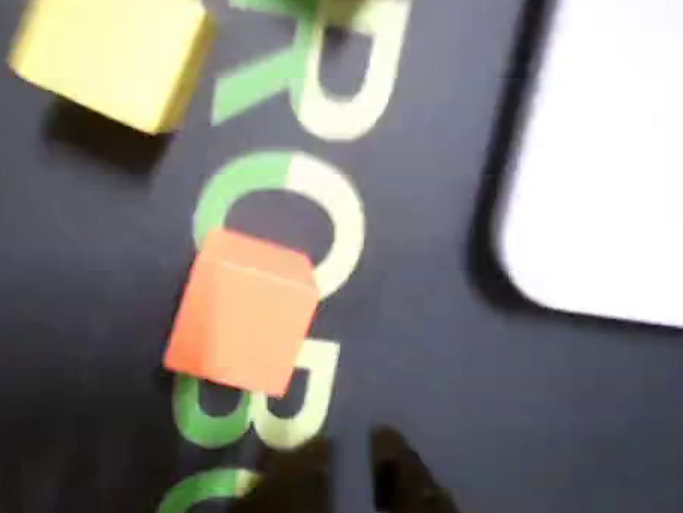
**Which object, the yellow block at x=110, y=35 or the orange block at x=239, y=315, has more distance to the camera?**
the orange block

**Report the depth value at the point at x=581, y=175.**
12.0 cm

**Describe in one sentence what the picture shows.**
A slightly blurry close view of a dark surface with large green and pale yellow letters, an orange block and a yellow block on it, a white object with a rounded corner at the right, and dark gripper tips at the bottom.

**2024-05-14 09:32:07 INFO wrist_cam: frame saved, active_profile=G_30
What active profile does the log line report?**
G_30

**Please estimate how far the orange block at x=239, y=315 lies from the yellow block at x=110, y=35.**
5.5 cm

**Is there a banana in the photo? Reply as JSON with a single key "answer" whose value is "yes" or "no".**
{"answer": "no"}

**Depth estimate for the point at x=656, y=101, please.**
11.7 cm

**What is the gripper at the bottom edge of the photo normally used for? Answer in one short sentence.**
It is used to grasp and move objects.

